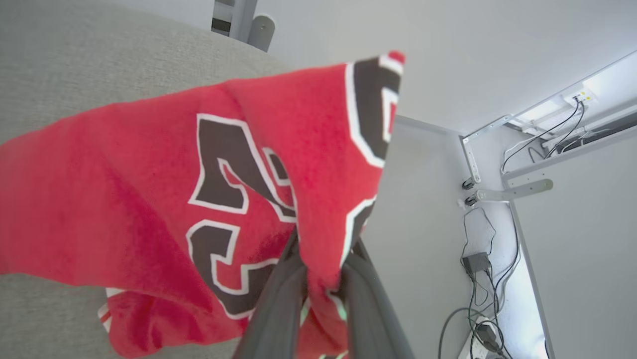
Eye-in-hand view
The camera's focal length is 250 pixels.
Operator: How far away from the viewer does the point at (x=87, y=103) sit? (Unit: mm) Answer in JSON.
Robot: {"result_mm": 212}
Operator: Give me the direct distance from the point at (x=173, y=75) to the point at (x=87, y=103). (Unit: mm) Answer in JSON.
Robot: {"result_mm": 86}
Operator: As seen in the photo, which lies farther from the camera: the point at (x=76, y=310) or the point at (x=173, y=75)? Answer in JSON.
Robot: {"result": "point at (x=173, y=75)"}
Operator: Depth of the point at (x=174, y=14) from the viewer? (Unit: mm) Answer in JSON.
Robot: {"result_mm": 387}
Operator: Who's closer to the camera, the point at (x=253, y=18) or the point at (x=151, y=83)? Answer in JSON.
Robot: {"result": "point at (x=151, y=83)"}
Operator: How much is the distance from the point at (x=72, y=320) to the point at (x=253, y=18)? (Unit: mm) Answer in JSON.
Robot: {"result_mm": 502}
